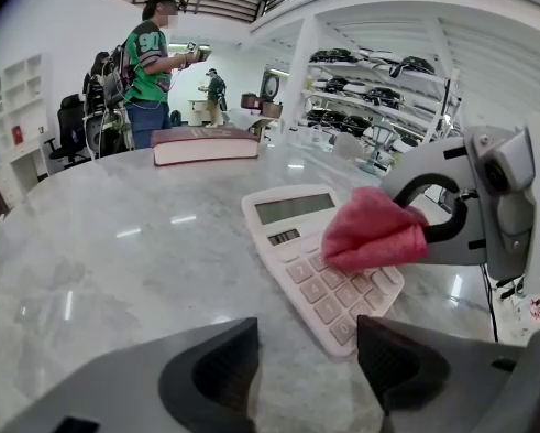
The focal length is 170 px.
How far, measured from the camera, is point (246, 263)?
14.8cm

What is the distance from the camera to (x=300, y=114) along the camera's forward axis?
7.950ft

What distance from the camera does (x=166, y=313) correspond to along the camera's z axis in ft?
0.336

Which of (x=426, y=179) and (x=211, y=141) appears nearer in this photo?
(x=426, y=179)

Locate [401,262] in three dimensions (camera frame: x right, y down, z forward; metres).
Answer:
(0.089, 0.030, 0.087)

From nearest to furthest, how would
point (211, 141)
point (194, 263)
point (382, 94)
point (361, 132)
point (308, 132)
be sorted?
point (194, 263), point (211, 141), point (382, 94), point (361, 132), point (308, 132)

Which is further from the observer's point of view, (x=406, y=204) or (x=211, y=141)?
(x=211, y=141)

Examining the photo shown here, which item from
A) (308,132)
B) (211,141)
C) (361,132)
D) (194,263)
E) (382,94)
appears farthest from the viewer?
(308,132)

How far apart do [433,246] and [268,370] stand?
0.490 feet

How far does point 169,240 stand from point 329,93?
2.375 meters

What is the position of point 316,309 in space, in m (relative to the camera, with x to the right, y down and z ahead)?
(0.030, 0.063, 0.099)

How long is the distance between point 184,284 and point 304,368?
108 millimetres

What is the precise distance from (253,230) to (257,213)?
0.017 metres

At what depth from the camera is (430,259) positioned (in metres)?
0.091

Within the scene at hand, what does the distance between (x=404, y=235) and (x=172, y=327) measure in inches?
6.85

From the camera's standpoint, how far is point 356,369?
0.075 metres

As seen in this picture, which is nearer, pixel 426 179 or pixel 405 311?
pixel 426 179

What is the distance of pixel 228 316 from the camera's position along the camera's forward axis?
0.107 metres

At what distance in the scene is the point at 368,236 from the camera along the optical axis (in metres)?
0.107

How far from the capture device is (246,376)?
2.59 inches

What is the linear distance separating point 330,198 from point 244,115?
5.729 ft

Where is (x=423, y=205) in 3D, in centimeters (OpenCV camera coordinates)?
(46.9, -5.0, 38.2)

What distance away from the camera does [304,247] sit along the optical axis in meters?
0.137
